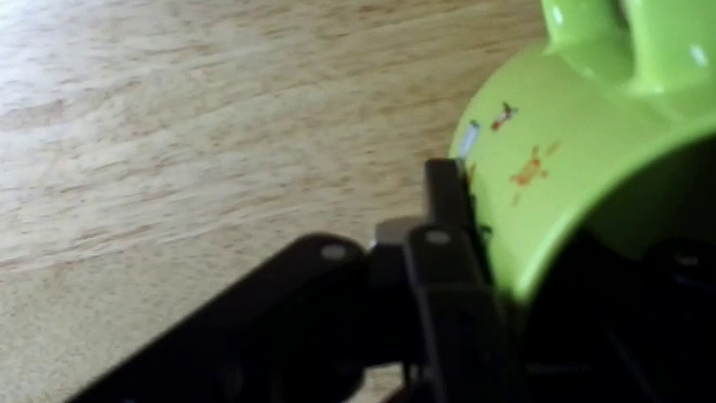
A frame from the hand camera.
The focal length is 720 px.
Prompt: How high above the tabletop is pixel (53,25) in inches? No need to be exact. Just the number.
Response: 0

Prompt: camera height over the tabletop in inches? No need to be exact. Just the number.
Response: 8

